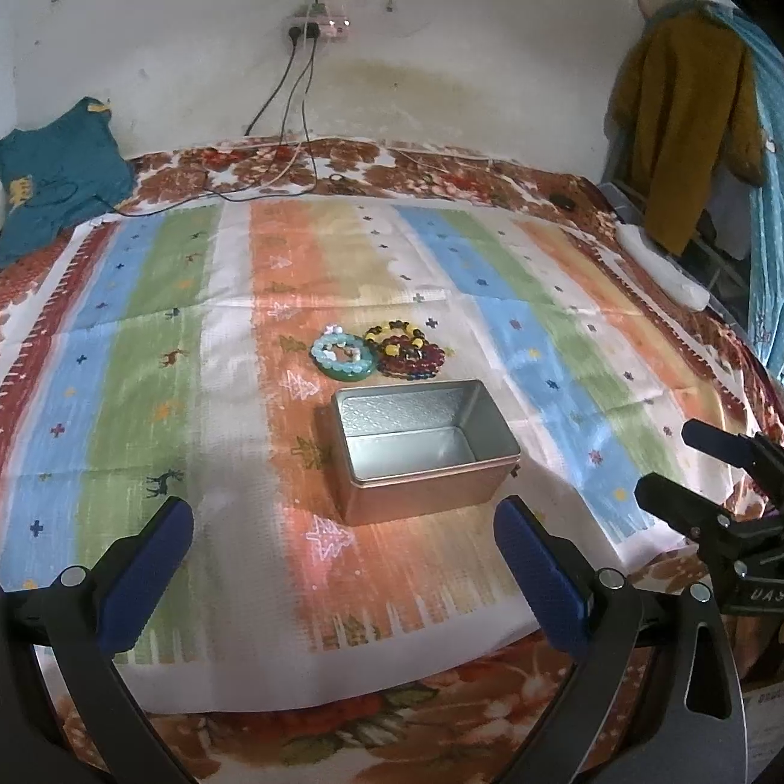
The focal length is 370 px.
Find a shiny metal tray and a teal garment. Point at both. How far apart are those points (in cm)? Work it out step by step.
Shiny metal tray: at (426, 447), depth ≈ 34.7 cm
Teal garment: at (70, 170), depth ≈ 61.7 cm
Gap in the image plane ≈ 99.9 cm
Depth gap = 61.7 − 34.7 = 27.0 cm
Distance = √(gap in the image plane² + depth gap²) = √(99.9² + 27.0²) = 103.5 cm
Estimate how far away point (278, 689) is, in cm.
18.7
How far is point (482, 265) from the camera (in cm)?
61.7
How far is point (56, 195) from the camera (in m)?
0.581
